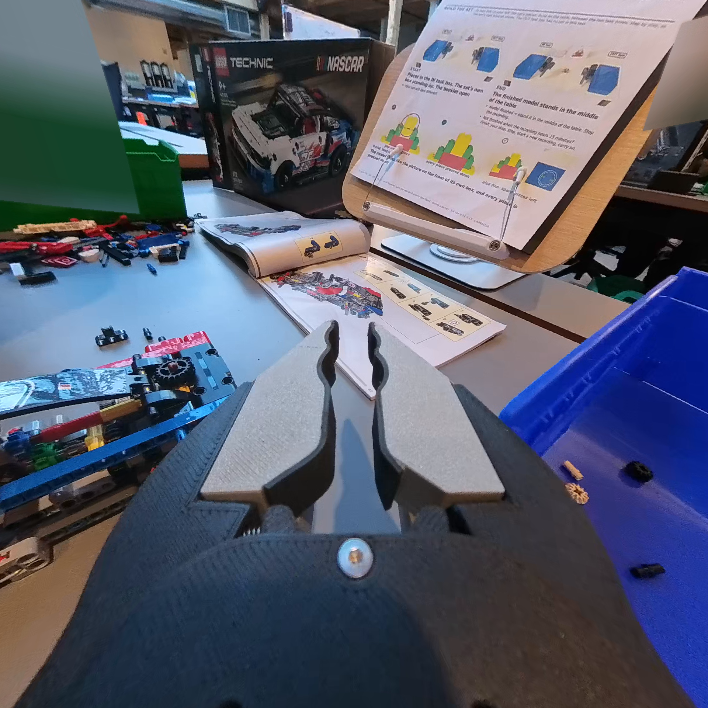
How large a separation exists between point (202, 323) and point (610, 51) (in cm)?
49.8

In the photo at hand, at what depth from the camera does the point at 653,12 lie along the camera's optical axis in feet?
0.940

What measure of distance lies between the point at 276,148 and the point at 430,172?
0.379 m

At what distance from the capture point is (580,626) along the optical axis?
0.043 metres

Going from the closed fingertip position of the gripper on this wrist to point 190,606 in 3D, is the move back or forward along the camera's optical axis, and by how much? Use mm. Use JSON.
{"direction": "back", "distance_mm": 109}

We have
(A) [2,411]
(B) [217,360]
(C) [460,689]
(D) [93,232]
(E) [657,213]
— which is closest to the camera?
(C) [460,689]

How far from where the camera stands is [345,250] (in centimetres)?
44.5

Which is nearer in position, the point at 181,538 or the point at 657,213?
the point at 181,538

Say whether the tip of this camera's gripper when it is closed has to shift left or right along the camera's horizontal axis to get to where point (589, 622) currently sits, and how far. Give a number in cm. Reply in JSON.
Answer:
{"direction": "right", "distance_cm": 3.5}

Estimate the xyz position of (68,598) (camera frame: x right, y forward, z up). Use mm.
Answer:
(-129, 134, -110)

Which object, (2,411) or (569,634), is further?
(2,411)

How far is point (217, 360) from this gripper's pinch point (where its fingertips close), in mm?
100

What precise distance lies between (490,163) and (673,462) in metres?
0.345

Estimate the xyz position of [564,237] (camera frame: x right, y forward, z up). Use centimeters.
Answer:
(22.8, 32.1, 12.6)

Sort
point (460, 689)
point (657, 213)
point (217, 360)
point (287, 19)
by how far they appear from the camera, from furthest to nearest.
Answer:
point (287, 19), point (657, 213), point (217, 360), point (460, 689)

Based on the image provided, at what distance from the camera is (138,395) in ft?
0.555

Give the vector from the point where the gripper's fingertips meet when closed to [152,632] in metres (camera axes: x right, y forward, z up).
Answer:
(-0.028, -0.111, -0.053)

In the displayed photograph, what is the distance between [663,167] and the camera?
119.7 cm

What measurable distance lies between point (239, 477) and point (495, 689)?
0.054 meters

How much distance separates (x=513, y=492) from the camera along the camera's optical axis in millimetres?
64

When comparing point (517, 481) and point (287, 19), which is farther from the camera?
point (287, 19)

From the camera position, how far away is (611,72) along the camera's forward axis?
0.299m

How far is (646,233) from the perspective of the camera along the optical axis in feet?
4.470

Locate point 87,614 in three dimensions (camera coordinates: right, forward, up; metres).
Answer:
(-0.041, 0.046, -0.041)

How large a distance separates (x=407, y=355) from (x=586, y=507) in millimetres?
173

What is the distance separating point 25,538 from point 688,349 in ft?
1.522

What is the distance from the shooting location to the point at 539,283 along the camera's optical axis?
456 millimetres
